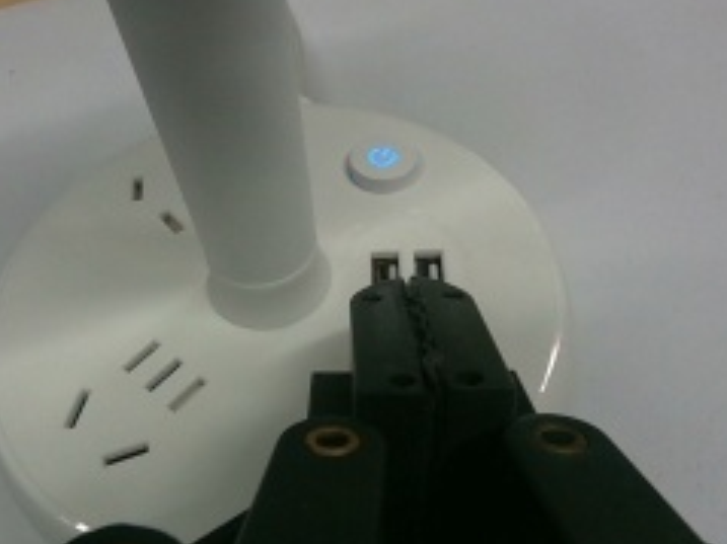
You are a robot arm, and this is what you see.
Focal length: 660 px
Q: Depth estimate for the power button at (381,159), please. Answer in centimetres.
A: 14.6 cm
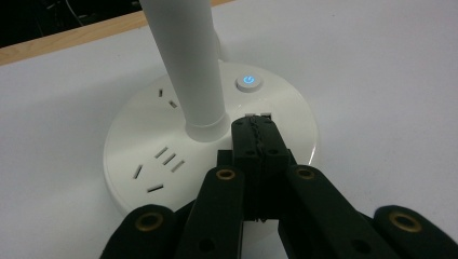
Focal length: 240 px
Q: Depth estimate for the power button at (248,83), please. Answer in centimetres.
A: 14.2 cm
